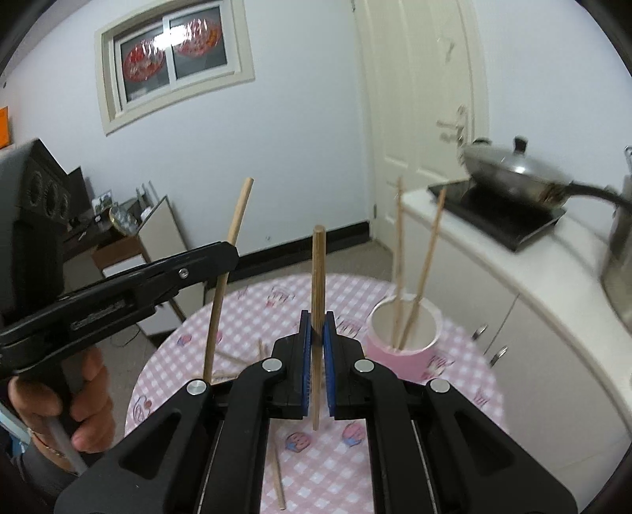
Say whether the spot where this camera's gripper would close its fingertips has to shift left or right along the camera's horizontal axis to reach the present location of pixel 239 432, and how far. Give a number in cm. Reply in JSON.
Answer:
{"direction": "left", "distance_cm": 2.0}

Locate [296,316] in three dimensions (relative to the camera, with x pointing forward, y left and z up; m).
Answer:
(0.406, 0.032, -0.100)

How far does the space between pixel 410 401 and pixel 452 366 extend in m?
0.286

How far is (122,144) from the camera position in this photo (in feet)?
3.456

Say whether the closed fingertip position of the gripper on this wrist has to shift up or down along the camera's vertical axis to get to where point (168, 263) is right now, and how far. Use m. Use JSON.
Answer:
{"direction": "up", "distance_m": 0.033}

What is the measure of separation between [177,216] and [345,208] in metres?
1.201

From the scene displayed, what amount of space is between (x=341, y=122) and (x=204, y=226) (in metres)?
1.147

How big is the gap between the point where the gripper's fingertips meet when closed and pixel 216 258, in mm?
69

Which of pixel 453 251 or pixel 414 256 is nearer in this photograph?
pixel 453 251

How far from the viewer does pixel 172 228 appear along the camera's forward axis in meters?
1.283

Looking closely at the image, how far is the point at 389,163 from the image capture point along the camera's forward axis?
1381 mm

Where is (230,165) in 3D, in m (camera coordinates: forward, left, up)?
(1.384, 0.527, 0.574)

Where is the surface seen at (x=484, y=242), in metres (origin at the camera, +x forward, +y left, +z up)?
(0.391, -0.329, 0.029)

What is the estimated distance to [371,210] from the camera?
1794mm

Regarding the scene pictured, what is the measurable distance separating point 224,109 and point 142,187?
720mm

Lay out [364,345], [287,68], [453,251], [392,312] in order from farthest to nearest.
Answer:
[287,68], [453,251], [364,345], [392,312]

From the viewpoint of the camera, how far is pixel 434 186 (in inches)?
20.77

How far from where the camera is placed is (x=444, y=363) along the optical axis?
285 mm

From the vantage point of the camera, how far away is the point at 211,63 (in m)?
1.065

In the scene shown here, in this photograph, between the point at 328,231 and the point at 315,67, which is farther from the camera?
the point at 328,231

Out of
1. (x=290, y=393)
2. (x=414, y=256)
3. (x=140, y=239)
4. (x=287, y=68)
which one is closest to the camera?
(x=290, y=393)

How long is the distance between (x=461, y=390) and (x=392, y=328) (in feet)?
0.457

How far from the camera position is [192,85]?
105.1 cm

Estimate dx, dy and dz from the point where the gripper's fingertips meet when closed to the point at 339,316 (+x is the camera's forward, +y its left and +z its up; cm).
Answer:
(26.3, -3.9, -6.0)

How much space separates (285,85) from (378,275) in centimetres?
133.5

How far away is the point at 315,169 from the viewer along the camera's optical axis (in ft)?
5.125
